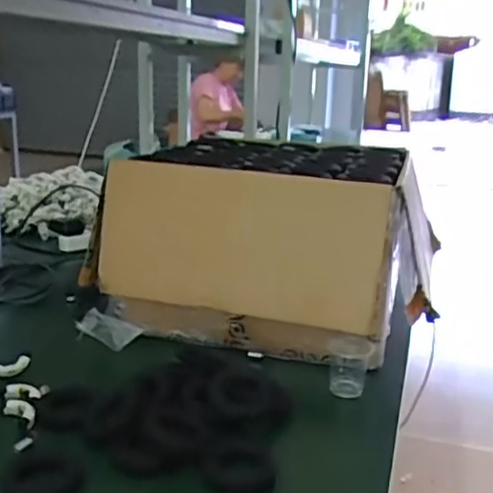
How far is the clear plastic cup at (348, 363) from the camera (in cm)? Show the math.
Opposite edges: (351, 335), (351, 399)
Actual size ≈ 8.1 cm
Size in the image = 399 − 335 = 64 px
Focal length ≈ 630 px
Depth = focal length × actual size ÷ size in the image = 630 × 8.1 ÷ 64 = 79.7 cm
